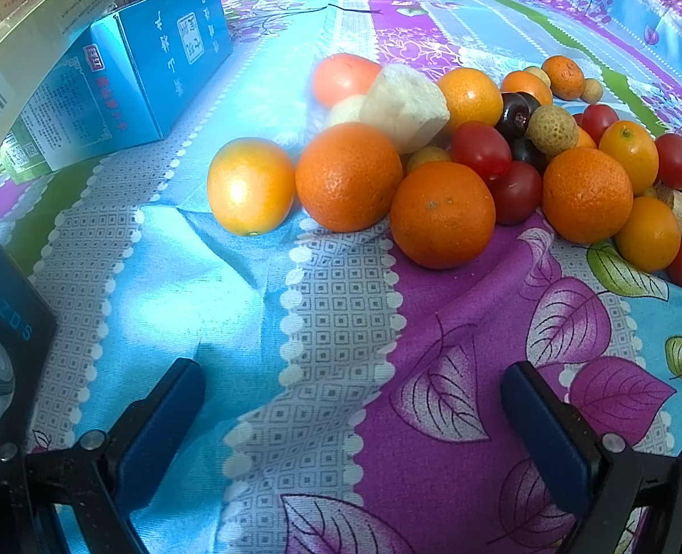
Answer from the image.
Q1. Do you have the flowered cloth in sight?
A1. Yep

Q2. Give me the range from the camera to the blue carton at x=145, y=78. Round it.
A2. 15 cm

